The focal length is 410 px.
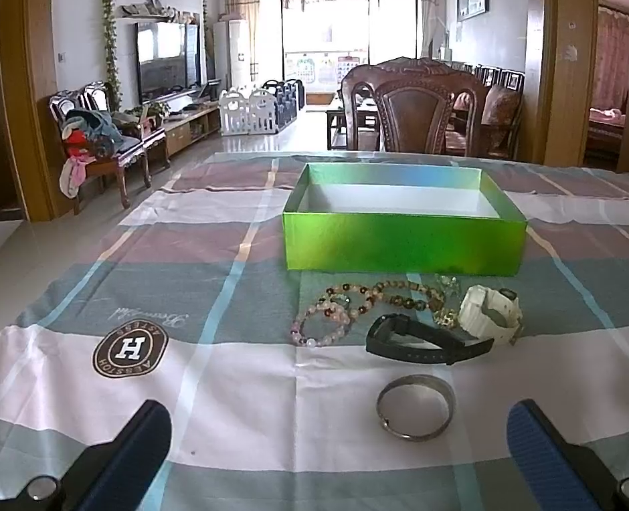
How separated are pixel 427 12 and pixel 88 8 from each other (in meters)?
4.53

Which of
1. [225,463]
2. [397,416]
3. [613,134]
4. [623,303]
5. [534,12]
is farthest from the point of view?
[613,134]

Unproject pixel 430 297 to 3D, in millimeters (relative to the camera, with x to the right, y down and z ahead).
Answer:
(122, 44, 419)

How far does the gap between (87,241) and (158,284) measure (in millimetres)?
2403

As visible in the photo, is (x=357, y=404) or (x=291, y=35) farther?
(x=291, y=35)

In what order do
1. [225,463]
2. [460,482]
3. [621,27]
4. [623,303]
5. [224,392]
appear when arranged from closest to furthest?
[460,482] → [225,463] → [224,392] → [623,303] → [621,27]

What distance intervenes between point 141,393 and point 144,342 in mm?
69

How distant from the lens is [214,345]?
36.5 centimetres

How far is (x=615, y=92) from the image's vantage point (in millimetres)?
3949

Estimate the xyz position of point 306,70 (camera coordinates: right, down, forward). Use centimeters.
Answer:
(-14.0, -275.3, 568.8)

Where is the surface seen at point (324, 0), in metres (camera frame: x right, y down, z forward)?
(0.100, -3.768, 5.223)

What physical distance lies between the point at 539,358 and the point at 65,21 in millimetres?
3971

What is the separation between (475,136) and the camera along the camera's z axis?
3.849 feet

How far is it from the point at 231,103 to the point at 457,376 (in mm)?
5150

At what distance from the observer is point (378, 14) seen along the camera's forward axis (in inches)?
206.67

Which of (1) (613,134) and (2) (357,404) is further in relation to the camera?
(1) (613,134)

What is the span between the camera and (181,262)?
507mm

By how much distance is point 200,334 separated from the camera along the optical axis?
14.90 inches

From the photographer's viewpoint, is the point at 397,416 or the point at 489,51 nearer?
the point at 397,416

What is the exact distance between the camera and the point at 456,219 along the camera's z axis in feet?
1.39

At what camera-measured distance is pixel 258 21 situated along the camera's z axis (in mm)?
5435

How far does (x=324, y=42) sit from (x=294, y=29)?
1.614ft

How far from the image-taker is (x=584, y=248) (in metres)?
0.51
